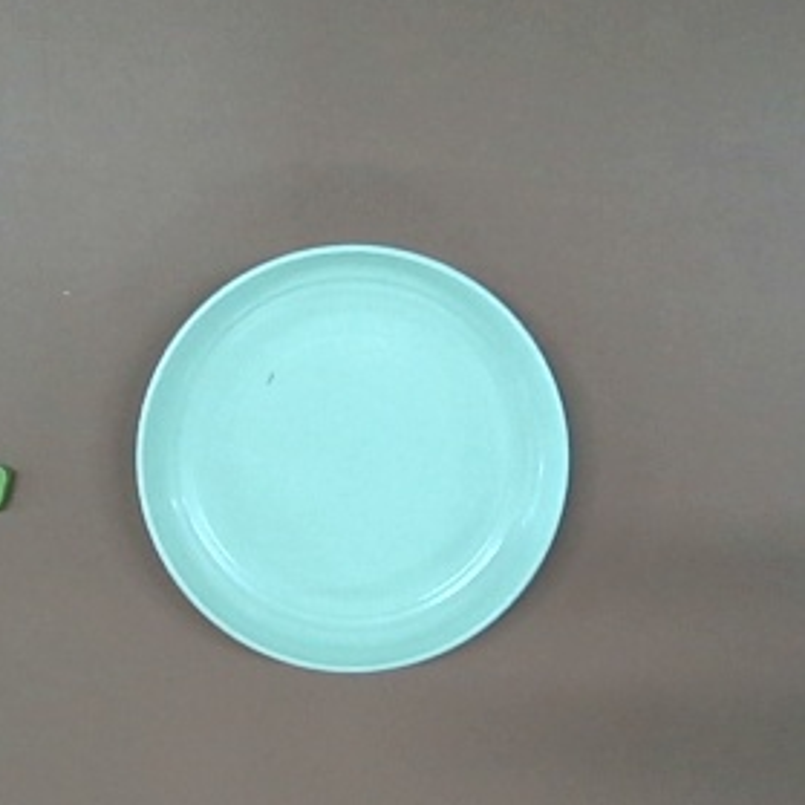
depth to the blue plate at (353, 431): 532 millimeters
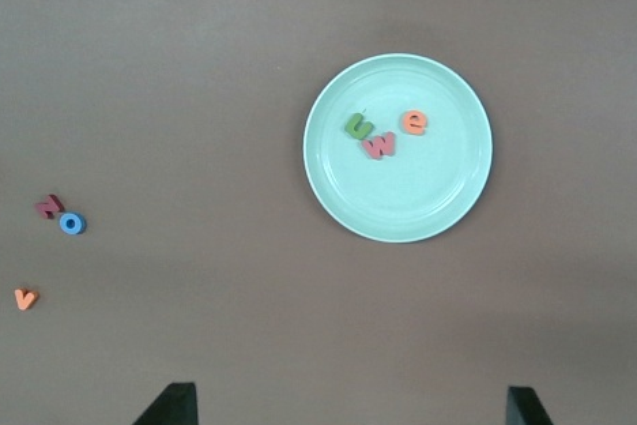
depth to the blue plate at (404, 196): 585 millimeters
